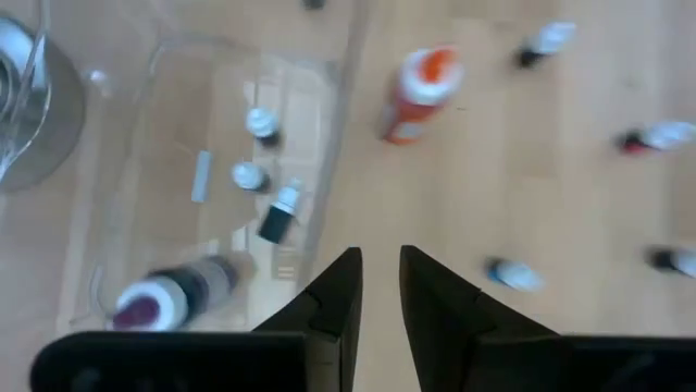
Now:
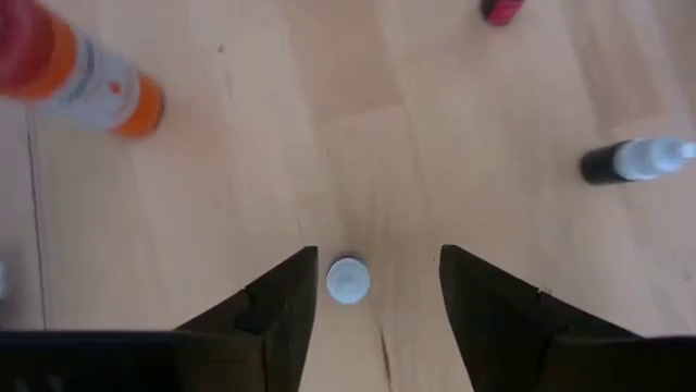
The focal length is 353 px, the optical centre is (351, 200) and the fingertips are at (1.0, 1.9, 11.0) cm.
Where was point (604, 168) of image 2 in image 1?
[667, 261]
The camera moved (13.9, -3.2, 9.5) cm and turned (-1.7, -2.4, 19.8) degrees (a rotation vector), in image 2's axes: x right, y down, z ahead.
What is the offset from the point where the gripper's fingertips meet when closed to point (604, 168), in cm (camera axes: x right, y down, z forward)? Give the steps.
In image 1: (667, 261)
Lens distortion: too large to triangulate
Estimated depth ≈ 16.6 cm
Right of the camera = (x − centre x) × depth / focal length = (604 − 351) × 16.6 / 353 = 11.9 cm
Down from the camera = (y − centre y) × depth / focal length = (168 − 200) × 16.6 / 353 = -1.5 cm
From the fingertips = (right, down, depth) − fingertips = (11.9, -1.5, 16.6) − (1.0, 1.9, 11.0) = (10.9, -3.4, 5.6) cm
If I closed now, would that point be between the fingertips? no
